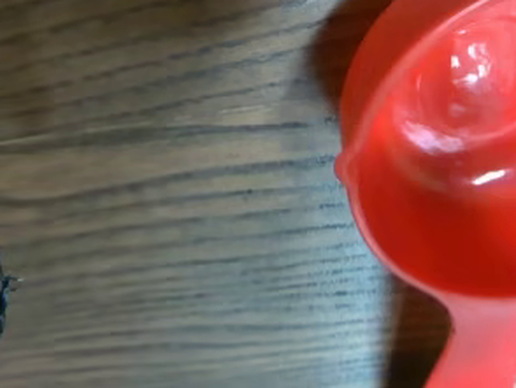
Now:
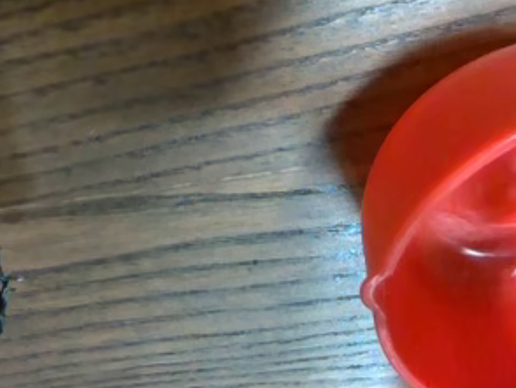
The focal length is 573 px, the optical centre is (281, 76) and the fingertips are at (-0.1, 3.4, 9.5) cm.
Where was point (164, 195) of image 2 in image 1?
[166, 127]
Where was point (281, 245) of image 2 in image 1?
[272, 175]
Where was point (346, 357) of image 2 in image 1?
[333, 284]
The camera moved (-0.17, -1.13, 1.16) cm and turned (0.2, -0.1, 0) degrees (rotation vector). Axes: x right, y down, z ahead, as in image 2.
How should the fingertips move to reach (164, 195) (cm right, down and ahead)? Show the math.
Same point in image 1: (166, 127)
Lens distortion: small
With the camera's turn undone = (166, 127) rotated by (-0.2, 0.1, 0) degrees = (167, 129)
Disparity in y = 129 - 195 = -66 px
Pixels from centre = 129 - 76 = 53 px
Depth = (focal length * move down - pixels from centre * move ahead) / disparity = (573 * (-1.13) - 53 * 1.16) / (-66) = (-647.49 - 61.48) / (-66) = -708.97 / (-66) = 10.7 cm
Right of the camera = (x - centre x) * depth / focal length = (164 - 281) * 10.7 / 573 = -2.2 cm
Down from the camera = (y - centre y) * depth / focal length = (195 - 76) * 10.7 / 573 = 2.2 cm
From the fingertips = (right, down, depth) - fingertips = (-2.2, 2.2, 10.7) - (-0.1, 3.4, 9.5) = (-2.1, -1.2, 1.2) cm
Between the fingers? no
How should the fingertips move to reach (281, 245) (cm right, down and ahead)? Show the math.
Same point in image 1: (272, 175)
Lens distortion: small
With the camera's turn undone = (272, 175) rotated by (-0.2, 0.1, 0) degrees = (273, 177)
Disparity in y = 177 - 245 = -68 px
Pixels from centre = 177 - 76 = 101 px
Depth = (focal length * move down - pixels from centre * move ahead) / disparity = (573 * (-1.13) - 101 * 1.16) / (-68) = (-647.49 - 117.16) / (-68) = -764.65 / (-68) = 11.2 cm
Right of the camera = (x - centre x) * depth / focal length = (281 - 281) * 11.2 / 573 = 0.0 cm
Down from the camera = (y - centre y) * depth / focal length = (245 - 76) * 11.2 / 573 = 3.3 cm
From the fingertips = (right, down, depth) - fingertips = (0.0, 3.3, 11.2) - (-0.1, 3.4, 9.5) = (0.1, -0.1, 1.7) cm
Between the fingers? no
